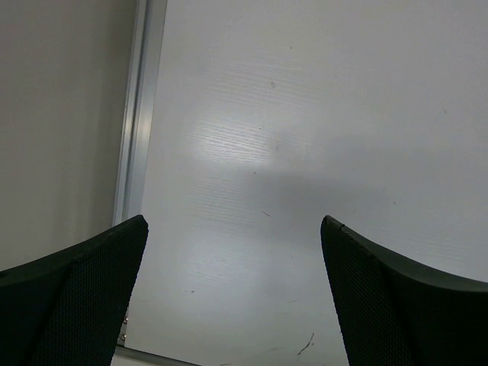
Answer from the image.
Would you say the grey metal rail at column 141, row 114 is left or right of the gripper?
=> left
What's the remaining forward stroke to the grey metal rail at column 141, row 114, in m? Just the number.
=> 0.261
